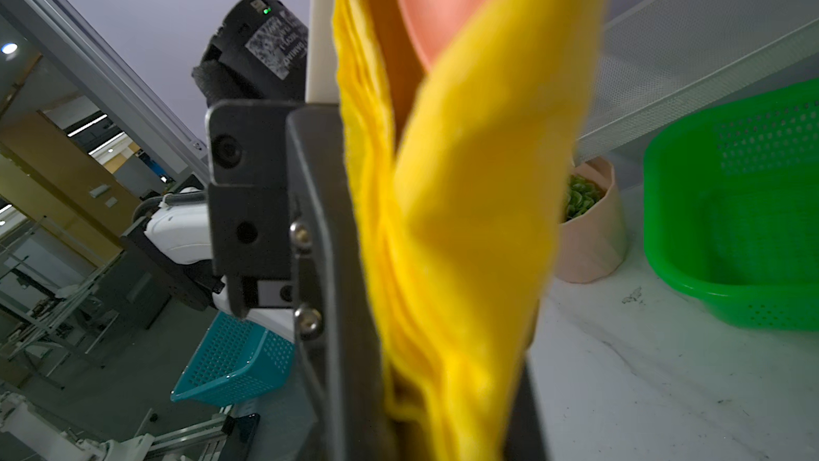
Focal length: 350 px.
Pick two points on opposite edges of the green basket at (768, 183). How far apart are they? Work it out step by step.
True size ≈ 24.7 cm
Edge pixels: (766, 94), (766, 327)
Size in the image = 327 − 94 = 233 px
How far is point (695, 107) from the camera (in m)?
0.38
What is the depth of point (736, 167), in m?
0.43
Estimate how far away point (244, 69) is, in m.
0.16
